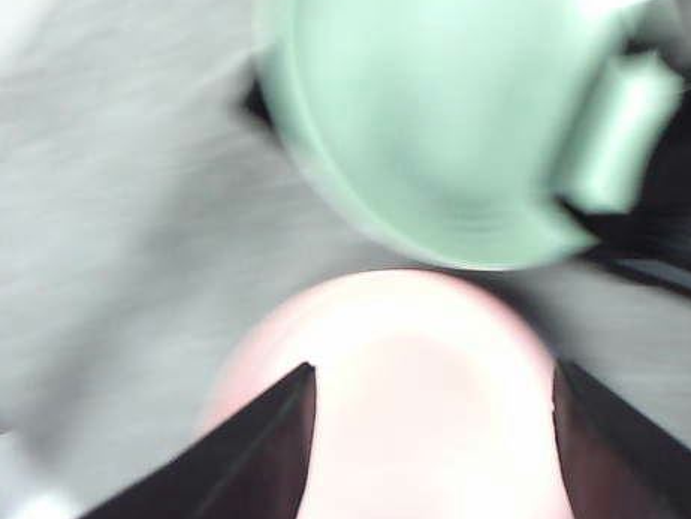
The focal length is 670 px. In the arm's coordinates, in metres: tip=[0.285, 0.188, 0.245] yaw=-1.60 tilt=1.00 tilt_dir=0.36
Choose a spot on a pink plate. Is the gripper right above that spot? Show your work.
Pink plate: pixel (406, 419)
Going straight down, the gripper lands at: (688, 512)
Error right in the image ≈ -0.134 m
Error up in the image ≈ 0.051 m
Image right, in the arm's axes = (cos(yaw), sin(yaw)) = (cos(-1.60), sin(-1.60)) = (-0.029, -1.000)
Image up, in the arm's axes = (-sin(yaw), cos(yaw)) = (1.000, -0.029)
Move = error right × image right + error up × image up = -0.134 × (-0.029, -1.000) + 0.051 × (1.000, -0.029) = (0.055, 0.133) m
Goal = tip + move = (0.285, 0.188) + (0.055, 0.133) = (0.340, 0.321) m
Distance to move = √(0.055² + 0.133²) = 0.144 m
Lined up (within 0.02 m)? 0.144 ≥ 0.02, so no
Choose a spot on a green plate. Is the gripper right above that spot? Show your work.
Green plate: pixel (464, 60)
Going straight down, the gripper lands at: (688, 512)
Error right in the image ≈ -0.052 m
Error up in the image ≈ 0.199 m
Image right, in the arm's axes = (cos(yaw), sin(yaw)) = (cos(-1.60), sin(-1.60)) = (-0.029, -1.000)
Image up, in the arm's axes = (-sin(yaw), cos(yaw)) = (1.000, -0.029)
Move = error right × image right + error up × image up = -0.052 × (-0.029, -1.000) + 0.199 × (1.000, -0.029) = (0.201, 0.046) m
Goal = tip + move = (0.285, 0.188) + (0.201, 0.046) = (0.486, 0.234) m
Distance to move = √(0.201² + 0.046²) = 0.206 m
Lined up (within 0.02 m)? 0.206 ≥ 0.02, so no
